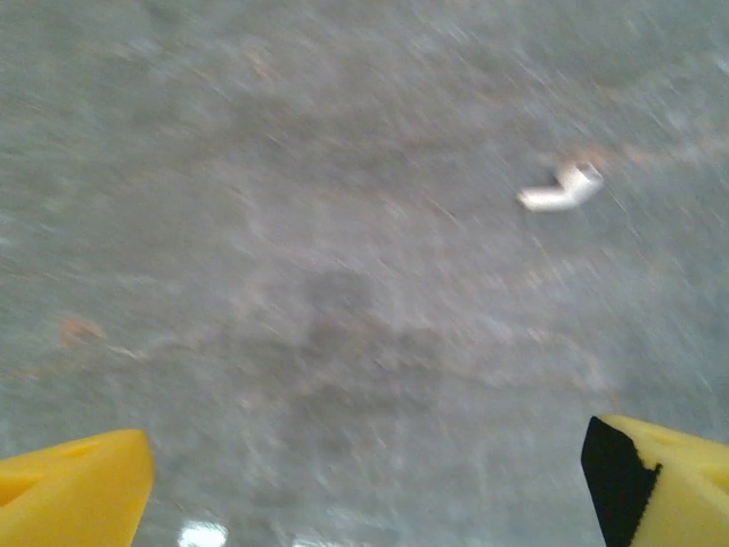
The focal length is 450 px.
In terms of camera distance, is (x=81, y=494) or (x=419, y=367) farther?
(x=419, y=367)

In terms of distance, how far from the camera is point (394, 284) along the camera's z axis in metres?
0.20

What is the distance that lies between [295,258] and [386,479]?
0.10 m

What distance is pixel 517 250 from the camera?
0.20 meters

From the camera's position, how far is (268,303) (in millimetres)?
194

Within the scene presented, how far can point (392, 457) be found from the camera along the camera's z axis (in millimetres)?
194

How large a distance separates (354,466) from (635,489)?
0.13 m

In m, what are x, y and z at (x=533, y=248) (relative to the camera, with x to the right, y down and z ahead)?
(0.078, -0.011, 0.201)

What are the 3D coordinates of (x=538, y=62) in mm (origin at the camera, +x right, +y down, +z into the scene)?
(83, -98, 205)

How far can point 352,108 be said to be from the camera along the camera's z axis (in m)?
0.20

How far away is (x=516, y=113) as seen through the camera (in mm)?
203

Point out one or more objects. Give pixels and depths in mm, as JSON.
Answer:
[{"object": "white earbud", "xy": [562, 189], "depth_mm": 202}]

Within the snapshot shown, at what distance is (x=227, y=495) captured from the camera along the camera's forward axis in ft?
0.62

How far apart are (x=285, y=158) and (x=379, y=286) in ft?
0.23

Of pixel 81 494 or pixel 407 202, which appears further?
pixel 407 202

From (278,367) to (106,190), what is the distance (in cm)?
10.7

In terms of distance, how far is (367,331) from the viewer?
19.6cm
